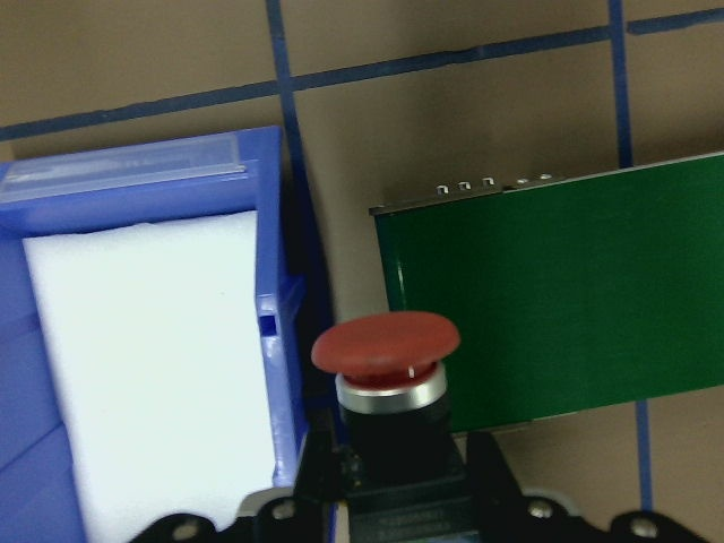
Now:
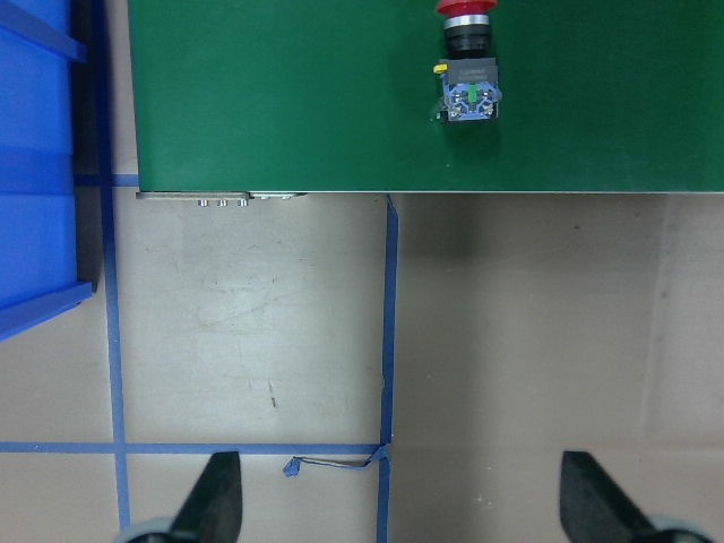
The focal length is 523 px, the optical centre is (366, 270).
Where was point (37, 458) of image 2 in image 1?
out of view
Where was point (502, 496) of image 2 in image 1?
out of view
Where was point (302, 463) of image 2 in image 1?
out of view
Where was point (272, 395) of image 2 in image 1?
out of view
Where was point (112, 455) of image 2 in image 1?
out of view
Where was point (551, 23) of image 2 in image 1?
out of view
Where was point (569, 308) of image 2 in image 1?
out of view
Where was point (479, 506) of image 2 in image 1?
out of view
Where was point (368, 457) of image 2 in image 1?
out of view
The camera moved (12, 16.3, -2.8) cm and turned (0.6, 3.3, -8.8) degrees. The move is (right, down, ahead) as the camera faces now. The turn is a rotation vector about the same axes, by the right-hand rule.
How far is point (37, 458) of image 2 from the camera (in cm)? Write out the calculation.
Match in image 1: out of view, so can't triangulate
Depth ≈ 48.2 cm
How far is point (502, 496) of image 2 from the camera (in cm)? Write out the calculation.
Match in image 1: out of view, so can't triangulate
Depth ≈ 49.9 cm
